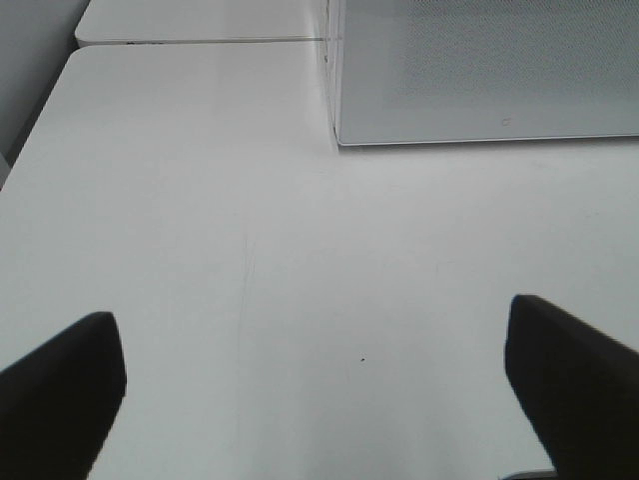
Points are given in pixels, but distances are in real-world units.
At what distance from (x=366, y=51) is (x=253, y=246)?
20.5cm

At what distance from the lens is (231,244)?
0.459 metres

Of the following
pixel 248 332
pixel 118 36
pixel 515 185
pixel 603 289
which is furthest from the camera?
pixel 118 36

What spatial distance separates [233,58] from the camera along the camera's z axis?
0.672 meters

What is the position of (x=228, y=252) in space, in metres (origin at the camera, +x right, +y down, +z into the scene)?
(-0.082, 0.031, 0.452)

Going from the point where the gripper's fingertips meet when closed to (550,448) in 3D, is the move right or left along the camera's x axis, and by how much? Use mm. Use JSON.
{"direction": "right", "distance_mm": 49}

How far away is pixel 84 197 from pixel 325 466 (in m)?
0.346

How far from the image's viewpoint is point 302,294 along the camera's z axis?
423 millimetres

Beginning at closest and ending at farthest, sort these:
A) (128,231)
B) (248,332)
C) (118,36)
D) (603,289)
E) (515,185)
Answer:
(248,332), (603,289), (128,231), (515,185), (118,36)

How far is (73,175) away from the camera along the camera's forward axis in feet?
1.705

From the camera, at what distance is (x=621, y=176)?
520mm

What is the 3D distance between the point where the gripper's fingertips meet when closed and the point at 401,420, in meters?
0.266

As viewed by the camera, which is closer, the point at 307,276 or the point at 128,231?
the point at 307,276

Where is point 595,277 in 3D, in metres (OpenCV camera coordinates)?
(0.243, 0.052, 0.436)

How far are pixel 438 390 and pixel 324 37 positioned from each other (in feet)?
1.497

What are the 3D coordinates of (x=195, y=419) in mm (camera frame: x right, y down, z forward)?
(-87, 143, 354)

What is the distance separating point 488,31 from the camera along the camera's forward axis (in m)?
0.446

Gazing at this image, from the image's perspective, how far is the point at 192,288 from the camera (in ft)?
1.401

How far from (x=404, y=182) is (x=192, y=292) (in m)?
0.240

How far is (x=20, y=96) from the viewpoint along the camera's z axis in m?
0.607

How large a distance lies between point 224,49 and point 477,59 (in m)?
0.365

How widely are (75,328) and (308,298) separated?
0.320 m

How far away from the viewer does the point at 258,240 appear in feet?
1.517

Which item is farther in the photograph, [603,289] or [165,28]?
[165,28]

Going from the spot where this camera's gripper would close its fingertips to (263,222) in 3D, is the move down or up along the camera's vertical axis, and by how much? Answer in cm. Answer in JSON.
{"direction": "up", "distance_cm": 2.8}

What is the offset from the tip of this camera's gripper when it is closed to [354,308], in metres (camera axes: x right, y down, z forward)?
(0.032, 0.044, 0.293)

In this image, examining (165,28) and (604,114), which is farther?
(165,28)
